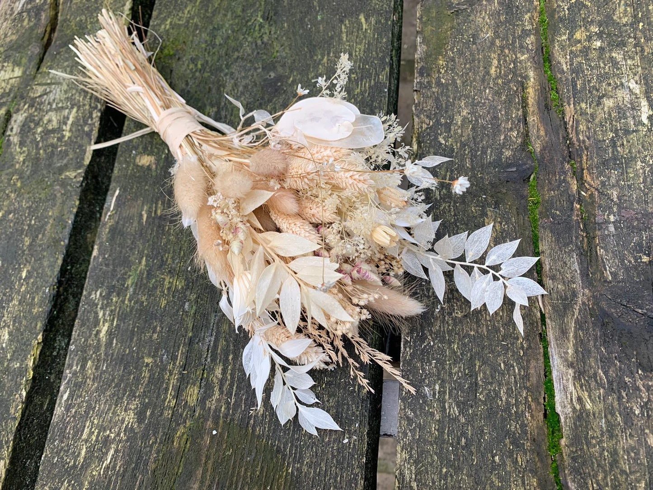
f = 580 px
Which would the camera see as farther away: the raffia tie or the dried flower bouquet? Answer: the raffia tie
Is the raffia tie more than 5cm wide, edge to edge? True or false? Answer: false
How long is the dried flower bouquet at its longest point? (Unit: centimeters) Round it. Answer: 27cm
